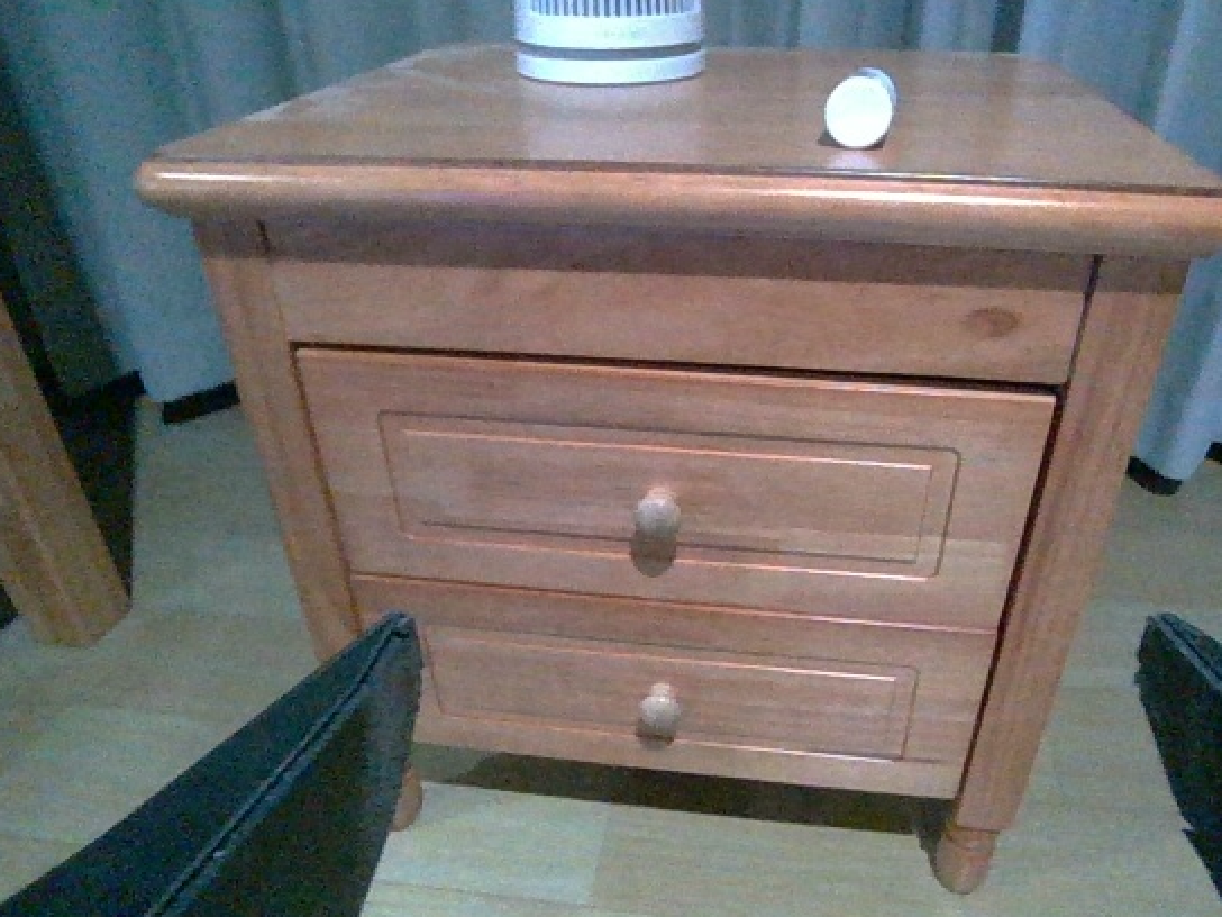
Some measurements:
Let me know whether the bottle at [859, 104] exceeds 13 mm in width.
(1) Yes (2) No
1
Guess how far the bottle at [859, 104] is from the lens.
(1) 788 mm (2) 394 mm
2
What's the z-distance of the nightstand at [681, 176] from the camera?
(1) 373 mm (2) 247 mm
1
